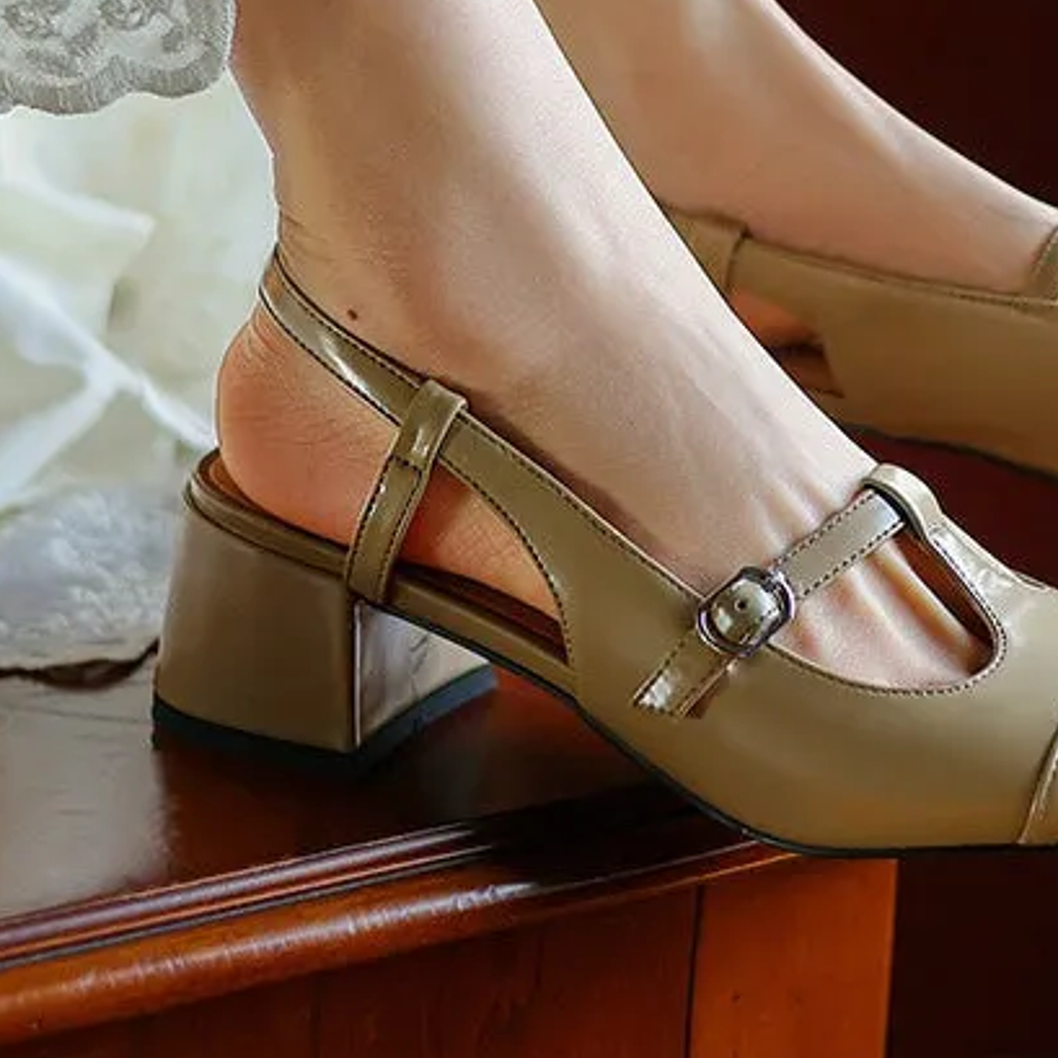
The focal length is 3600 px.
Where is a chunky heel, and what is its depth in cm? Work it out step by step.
Position in the image: (296, 660)
Edges: (166, 616), (479, 694)
Apparent size = √((479 - 166)² + (694 - 616)²) = 323 px
Physical size ≈ 6.7 cm
Depth = focal length × physical size / apparent size = 3600 × 6.7 / 323 = 74.7 cm
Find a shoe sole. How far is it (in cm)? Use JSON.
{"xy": [485, 684], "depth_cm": 80.3}
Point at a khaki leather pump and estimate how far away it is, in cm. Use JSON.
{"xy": [715, 658], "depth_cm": 69.8}
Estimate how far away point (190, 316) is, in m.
0.986
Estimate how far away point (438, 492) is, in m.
0.731
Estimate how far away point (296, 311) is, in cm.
73.6
